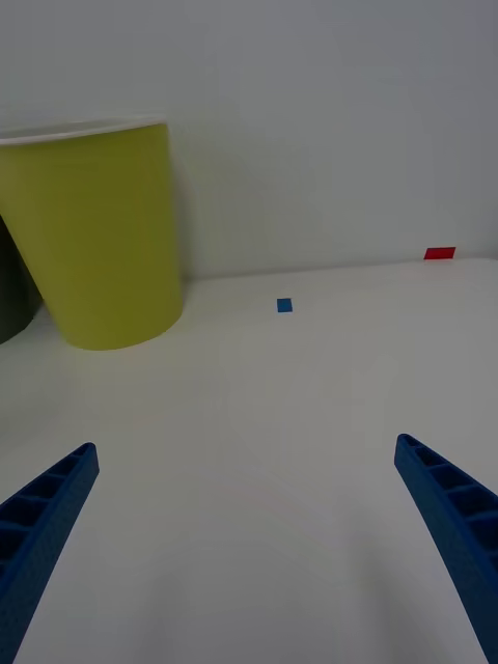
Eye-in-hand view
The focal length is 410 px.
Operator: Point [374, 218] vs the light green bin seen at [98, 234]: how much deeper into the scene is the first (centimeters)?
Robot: 16.3 cm
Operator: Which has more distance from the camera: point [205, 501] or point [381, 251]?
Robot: point [381, 251]
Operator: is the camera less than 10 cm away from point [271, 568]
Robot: no
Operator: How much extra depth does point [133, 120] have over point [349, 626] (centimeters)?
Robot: 29.4 cm
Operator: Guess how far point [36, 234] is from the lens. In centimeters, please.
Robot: 41.9 cm
